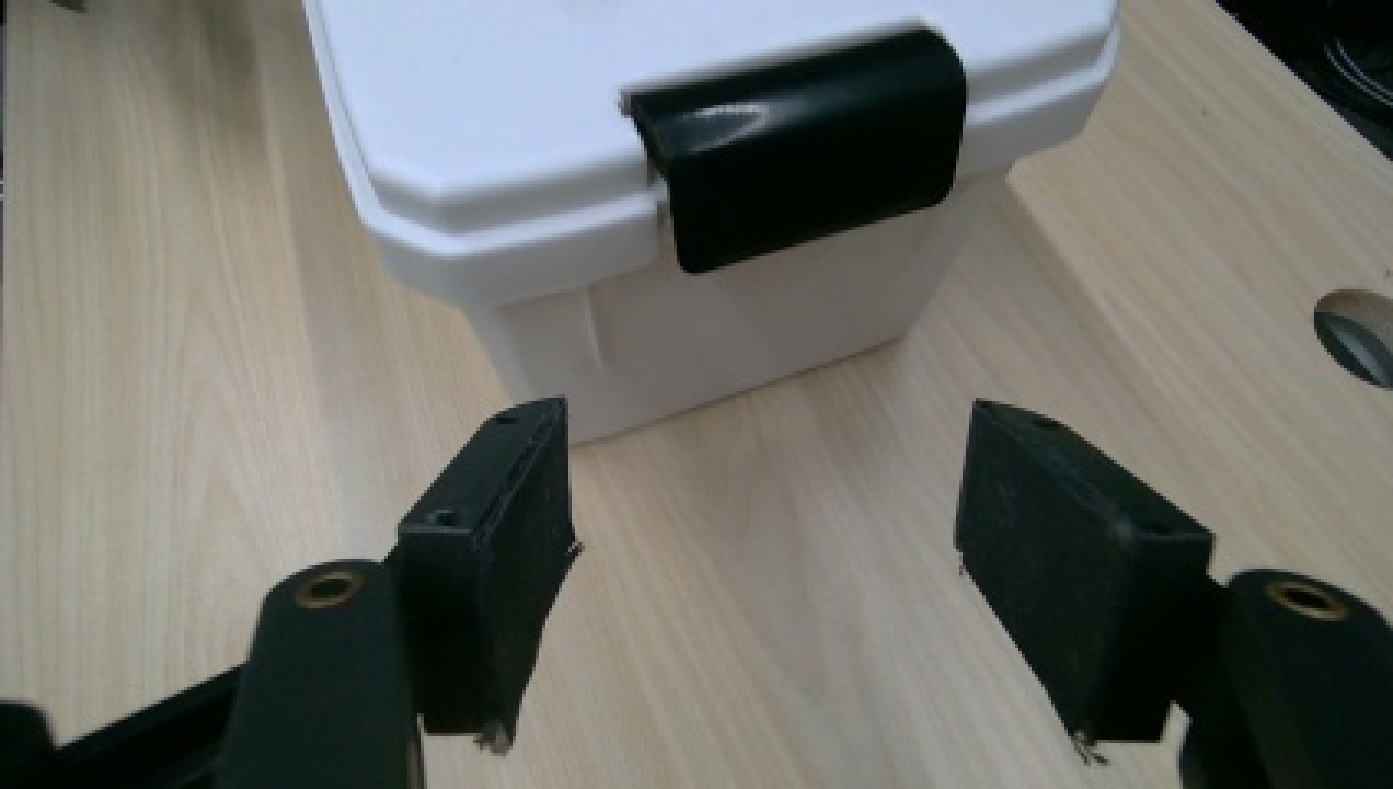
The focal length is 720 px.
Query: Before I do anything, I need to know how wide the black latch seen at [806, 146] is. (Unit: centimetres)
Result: About 3.5 centimetres.
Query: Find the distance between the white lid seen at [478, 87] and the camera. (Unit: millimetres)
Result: About 141 millimetres.
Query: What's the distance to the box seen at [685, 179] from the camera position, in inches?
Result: About 5.4 inches.
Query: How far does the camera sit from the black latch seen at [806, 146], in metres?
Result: About 0.142 metres.
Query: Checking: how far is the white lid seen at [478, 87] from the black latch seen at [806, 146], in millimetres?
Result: About 66 millimetres.
